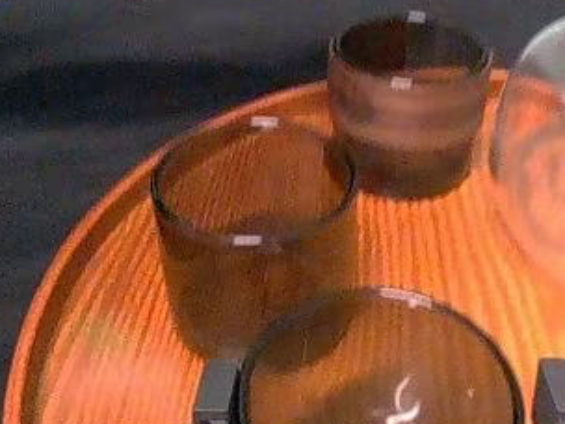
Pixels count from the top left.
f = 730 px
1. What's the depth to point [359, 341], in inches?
It's about 7.6 inches away.
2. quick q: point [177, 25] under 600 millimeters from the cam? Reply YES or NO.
YES
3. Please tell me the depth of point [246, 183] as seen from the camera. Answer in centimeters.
Its depth is about 27.9 centimeters.
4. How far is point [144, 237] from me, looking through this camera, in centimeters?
About 31.1 centimeters from the camera.
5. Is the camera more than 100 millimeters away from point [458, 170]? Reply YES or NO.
YES
